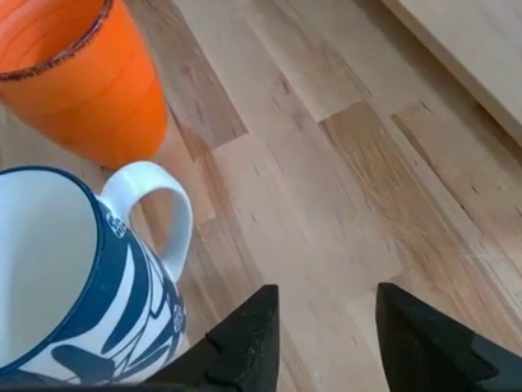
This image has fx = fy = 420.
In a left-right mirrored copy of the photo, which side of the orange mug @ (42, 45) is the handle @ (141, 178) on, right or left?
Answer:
left
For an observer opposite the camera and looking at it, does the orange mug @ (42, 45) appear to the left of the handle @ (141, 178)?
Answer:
no
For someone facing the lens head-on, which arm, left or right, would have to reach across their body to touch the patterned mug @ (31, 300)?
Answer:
left
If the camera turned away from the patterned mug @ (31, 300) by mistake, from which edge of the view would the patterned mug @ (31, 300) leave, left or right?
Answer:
left
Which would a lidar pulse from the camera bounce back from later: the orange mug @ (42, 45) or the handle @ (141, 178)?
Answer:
the orange mug
